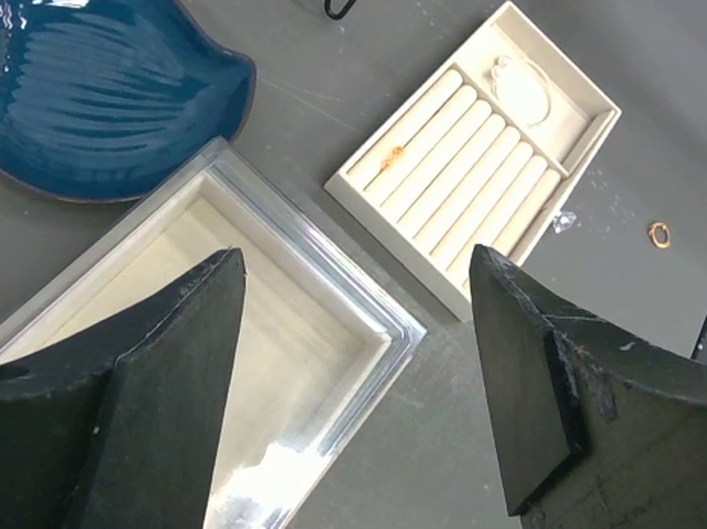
the tray near <486, 152> forward separation from the jaw tips along the gripper's pointing direction = 223 millimetres
the blue leaf-shaped dish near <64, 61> ahead of fingertips along the tool axis = 203 millimetres
the tray near <486, 152> left/right of gripper = Right
